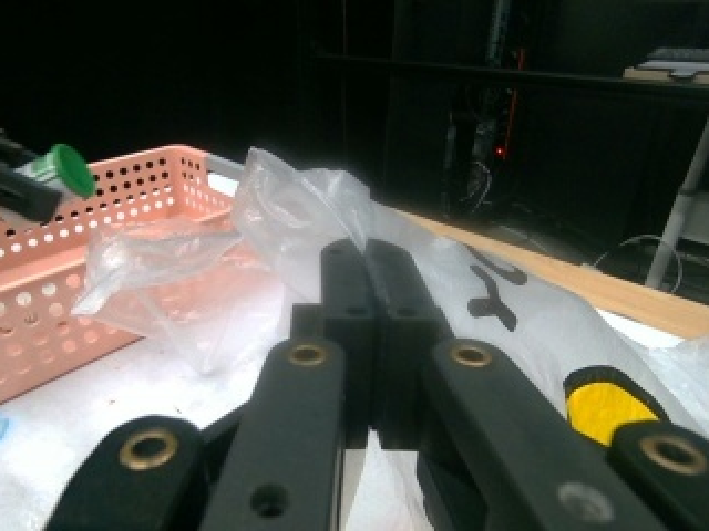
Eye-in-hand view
Which is farther away in this picture, the spot at pixel [668, 302] or the spot at pixel [621, 43]? Tell me briefly.
Answer: The spot at pixel [621, 43], by depth.
Please tell me the depth of the spot at pixel [563, 224] as seen from the camera. Measure in meters. No need to be exact. Tell me briefly.
Answer: 1.8 meters.
i need the depth for the spot at pixel [96, 122]
Measure in meters. No need to be exact. Answer in a sentence.
Answer: The depth is 1.1 meters.
depth of the spot at pixel [278, 54]
Measure in meters. No need to be exact. Answer in a sentence.
Answer: Its depth is about 1.4 meters.
I'm wondering how far the spot at pixel [668, 302] is from the spot at pixel [96, 122]. Measure in meters. No need to be exact. Tell me briefly.
Answer: Best guess: 1.2 meters.
The spot at pixel [563, 224] from the spot at pixel [278, 54], distance? Measure in meters. No need to be exact. Answer in a sentence.
Answer: I'd say 1.2 meters.
Find the depth of the spot at pixel [266, 56]. Measure in meters. No need to be exact. Tell me briefly.
Answer: Estimated at 1.4 meters.
